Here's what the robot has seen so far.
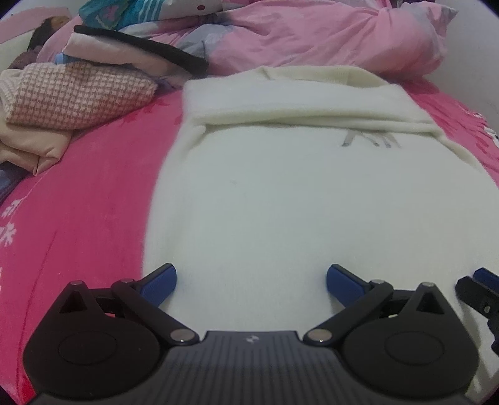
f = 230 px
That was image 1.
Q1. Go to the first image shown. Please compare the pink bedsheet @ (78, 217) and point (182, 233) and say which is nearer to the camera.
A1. point (182, 233)

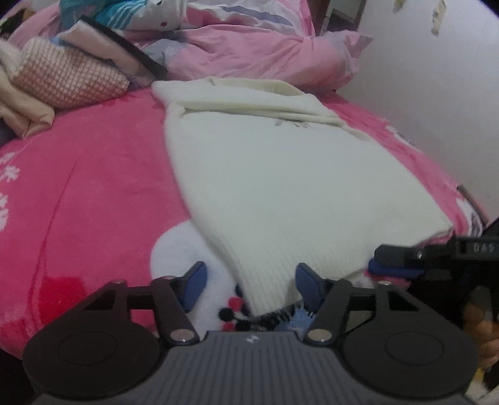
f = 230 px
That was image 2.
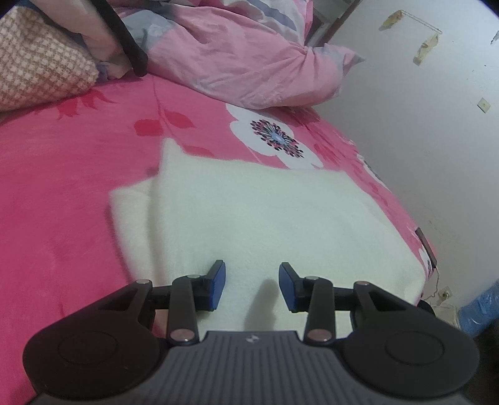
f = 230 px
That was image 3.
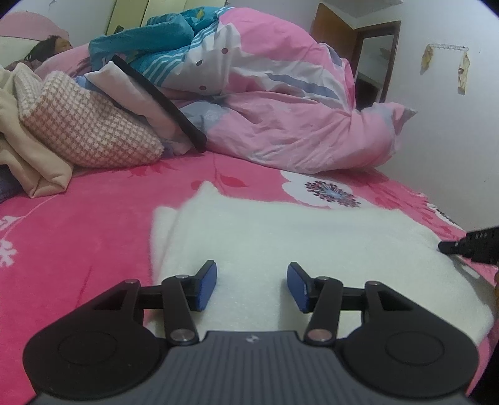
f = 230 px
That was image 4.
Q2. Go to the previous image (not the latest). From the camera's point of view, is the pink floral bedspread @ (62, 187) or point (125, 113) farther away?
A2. point (125, 113)

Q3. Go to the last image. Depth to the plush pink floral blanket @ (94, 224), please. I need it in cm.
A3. 21.0 centimeters

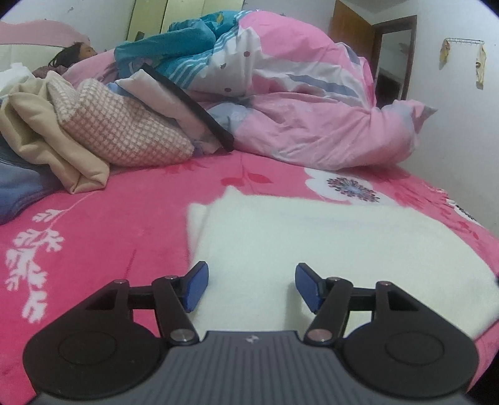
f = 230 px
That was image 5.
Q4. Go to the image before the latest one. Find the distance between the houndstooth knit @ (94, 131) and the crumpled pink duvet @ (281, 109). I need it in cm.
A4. 49.9 centimeters

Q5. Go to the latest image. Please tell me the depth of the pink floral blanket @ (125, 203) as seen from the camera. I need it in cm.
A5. 28.4 centimeters

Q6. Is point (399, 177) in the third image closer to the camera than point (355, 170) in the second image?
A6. no

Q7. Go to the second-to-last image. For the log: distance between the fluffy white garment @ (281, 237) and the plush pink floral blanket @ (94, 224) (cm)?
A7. 19.9 centimeters

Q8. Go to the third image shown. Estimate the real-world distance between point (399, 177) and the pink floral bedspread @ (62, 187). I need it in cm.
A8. 172.9 centimeters

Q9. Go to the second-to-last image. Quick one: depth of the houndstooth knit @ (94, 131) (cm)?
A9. 30.5 centimeters

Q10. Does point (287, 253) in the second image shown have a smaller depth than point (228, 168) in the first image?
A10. yes

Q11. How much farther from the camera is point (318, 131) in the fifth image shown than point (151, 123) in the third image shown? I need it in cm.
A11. 32.2 centimeters

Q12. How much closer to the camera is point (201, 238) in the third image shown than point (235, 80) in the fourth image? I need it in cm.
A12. 46.8 centimeters

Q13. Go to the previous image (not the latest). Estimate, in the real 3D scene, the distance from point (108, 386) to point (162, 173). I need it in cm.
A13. 39.0 centimeters

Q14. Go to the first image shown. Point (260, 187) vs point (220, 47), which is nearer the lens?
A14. point (260, 187)

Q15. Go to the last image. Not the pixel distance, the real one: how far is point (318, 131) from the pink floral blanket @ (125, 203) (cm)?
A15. 52.8 centimeters

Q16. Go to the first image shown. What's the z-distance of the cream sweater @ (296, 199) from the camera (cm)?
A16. 18.7 centimeters

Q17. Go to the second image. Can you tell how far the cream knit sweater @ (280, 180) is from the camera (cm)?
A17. 24.7 centimeters

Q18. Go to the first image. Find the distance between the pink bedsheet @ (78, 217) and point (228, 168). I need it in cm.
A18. 16.2 centimeters

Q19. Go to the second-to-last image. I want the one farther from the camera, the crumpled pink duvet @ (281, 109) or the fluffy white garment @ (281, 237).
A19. the crumpled pink duvet

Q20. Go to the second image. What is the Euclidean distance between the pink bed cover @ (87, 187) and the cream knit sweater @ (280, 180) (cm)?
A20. 20.4 centimeters

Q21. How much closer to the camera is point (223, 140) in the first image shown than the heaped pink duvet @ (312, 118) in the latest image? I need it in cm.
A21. 37.9 centimeters

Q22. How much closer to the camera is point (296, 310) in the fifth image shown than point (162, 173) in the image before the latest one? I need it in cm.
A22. 24.4 centimeters

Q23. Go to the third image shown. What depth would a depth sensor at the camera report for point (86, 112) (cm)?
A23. 22.3 centimeters

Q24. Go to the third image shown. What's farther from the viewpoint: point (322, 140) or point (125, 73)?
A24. point (322, 140)

